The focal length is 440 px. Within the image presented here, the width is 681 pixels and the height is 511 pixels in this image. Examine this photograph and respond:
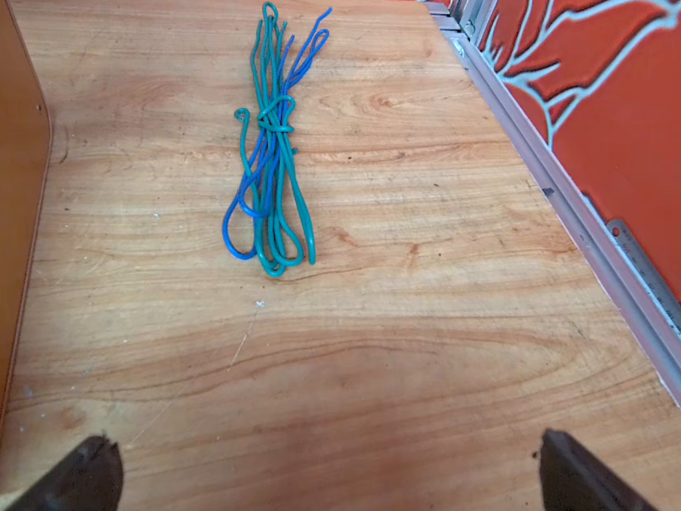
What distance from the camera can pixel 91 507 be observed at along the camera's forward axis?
0.294ft

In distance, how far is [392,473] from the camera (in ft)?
0.59

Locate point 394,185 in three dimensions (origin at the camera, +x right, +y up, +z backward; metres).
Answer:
(0.033, 0.043, -0.274)

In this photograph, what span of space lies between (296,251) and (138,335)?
0.08 metres

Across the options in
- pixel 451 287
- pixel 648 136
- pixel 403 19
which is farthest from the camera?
pixel 403 19

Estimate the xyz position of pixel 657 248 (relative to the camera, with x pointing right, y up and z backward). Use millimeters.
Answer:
(223, 6, -316)

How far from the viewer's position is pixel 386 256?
0.24 meters

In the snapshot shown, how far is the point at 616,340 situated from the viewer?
0.784ft

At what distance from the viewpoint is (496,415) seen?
0.664ft

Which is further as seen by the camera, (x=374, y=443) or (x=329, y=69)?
(x=329, y=69)

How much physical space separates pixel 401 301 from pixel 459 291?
34 mm

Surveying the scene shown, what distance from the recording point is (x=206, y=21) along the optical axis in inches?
13.36

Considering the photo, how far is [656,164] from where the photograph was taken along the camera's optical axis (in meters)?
0.31

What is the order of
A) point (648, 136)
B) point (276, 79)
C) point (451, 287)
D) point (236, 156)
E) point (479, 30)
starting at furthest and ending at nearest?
point (479, 30) > point (648, 136) > point (276, 79) > point (236, 156) > point (451, 287)

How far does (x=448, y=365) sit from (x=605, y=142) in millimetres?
245

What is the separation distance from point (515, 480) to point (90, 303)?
0.19m

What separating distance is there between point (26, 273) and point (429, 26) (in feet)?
1.20

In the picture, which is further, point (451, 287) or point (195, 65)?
point (195, 65)

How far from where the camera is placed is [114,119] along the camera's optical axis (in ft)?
0.85

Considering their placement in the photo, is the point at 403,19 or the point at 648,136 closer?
the point at 648,136

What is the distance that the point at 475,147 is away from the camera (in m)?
0.31

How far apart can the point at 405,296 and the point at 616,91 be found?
0.24 metres

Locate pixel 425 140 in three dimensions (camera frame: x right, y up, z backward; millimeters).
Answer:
(59, 77, -304)
